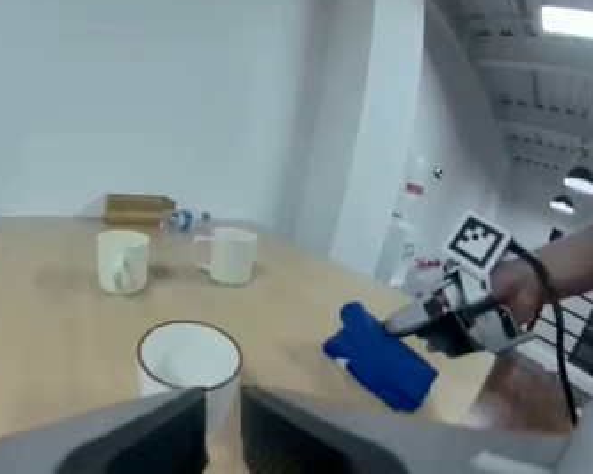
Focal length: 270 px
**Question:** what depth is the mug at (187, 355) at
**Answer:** ~18.7 cm

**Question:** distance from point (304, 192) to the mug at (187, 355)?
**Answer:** ~122.6 cm

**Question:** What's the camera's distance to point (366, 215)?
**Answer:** ~137.6 cm

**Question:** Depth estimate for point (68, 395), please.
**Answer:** ~16.3 cm

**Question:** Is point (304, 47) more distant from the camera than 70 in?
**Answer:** No

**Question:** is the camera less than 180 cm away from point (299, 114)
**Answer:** Yes

